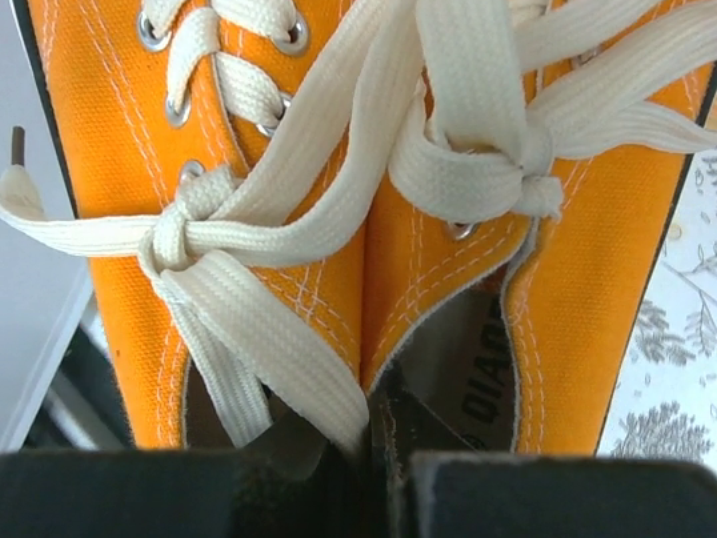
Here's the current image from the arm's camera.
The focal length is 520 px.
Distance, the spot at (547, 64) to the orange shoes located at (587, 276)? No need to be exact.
I get 0.04 m.
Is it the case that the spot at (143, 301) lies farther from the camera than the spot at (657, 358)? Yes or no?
No.
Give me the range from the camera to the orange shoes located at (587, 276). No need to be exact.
It's about 0.11 m away.
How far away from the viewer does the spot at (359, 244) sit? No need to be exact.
Depth: 0.11 m.
